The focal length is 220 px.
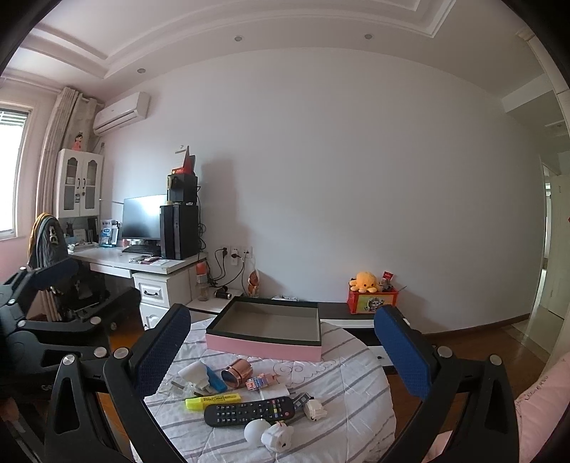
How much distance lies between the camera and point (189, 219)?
56.79 inches

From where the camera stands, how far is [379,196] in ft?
4.809

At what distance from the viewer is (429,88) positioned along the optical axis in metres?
1.261

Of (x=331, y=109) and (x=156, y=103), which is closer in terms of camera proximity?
(x=331, y=109)

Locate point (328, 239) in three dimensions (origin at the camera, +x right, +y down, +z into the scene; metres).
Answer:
(0.343, -0.032, 1.548)

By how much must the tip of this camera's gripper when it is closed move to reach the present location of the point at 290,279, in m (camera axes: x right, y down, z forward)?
(0.069, 0.225, 1.485)

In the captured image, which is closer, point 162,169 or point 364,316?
point 364,316

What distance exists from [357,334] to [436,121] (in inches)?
72.12

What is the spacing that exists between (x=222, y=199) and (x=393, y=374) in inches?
71.97

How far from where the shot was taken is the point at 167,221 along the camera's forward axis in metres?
1.320

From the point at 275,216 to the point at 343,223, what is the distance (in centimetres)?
48.6

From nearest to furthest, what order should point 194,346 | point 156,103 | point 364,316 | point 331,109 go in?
1. point 194,346
2. point 364,316
3. point 331,109
4. point 156,103

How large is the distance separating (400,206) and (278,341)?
1.423 metres

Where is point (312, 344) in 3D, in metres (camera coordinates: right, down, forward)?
(0.072, 0.227, 0.456)

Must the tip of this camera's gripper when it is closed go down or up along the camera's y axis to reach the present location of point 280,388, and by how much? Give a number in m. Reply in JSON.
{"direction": "down", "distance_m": 0.233}

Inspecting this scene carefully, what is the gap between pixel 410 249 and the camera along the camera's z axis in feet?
4.826

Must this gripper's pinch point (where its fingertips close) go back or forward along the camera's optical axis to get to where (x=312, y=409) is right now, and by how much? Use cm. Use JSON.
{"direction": "forward", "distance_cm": 15.6}

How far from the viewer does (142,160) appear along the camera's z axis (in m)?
1.695

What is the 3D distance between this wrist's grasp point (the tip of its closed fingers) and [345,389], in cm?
36.1

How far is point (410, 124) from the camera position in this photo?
1.356 meters

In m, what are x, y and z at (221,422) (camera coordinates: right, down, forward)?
(-0.095, 0.286, 0.255)

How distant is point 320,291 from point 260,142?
1209 mm

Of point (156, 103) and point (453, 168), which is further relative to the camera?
point (156, 103)

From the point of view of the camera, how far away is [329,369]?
42.5cm

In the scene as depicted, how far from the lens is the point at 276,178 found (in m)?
1.550

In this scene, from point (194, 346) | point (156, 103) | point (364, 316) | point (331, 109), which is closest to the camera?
point (194, 346)

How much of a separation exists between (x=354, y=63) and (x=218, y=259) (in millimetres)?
2041
